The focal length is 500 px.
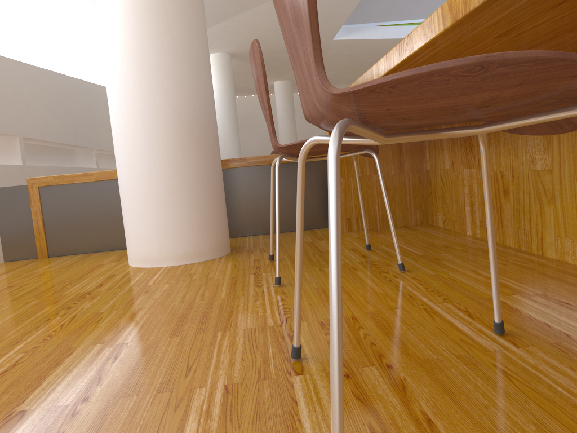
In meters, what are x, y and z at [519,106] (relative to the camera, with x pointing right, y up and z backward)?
(0.25, 0.12, -0.54)

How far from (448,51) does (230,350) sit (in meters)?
0.80

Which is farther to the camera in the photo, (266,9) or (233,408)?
(266,9)

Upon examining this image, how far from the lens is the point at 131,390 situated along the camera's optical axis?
2.61 ft

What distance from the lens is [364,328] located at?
98cm

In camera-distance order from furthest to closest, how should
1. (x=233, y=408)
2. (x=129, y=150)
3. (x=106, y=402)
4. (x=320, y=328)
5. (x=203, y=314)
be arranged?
(x=129, y=150) > (x=203, y=314) > (x=320, y=328) > (x=106, y=402) > (x=233, y=408)

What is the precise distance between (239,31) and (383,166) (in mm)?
6214

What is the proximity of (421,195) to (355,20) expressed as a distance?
12073 millimetres

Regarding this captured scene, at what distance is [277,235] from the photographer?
55.9 inches

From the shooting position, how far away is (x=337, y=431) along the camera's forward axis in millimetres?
449

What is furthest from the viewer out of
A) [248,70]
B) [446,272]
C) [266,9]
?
[248,70]

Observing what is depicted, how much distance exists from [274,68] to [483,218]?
9111mm

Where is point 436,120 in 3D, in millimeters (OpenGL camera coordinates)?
(164, 106, -553)

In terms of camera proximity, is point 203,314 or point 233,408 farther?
point 203,314

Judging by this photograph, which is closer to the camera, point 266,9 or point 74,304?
point 74,304

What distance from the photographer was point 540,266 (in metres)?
1.35

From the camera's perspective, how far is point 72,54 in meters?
6.55

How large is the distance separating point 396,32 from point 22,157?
6689mm

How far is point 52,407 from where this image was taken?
761mm

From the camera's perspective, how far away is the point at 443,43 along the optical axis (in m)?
1.03

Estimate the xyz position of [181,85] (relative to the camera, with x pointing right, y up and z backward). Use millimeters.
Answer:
(-408, 498, -1900)

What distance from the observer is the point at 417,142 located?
2394 millimetres

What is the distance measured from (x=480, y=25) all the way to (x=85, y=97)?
644cm
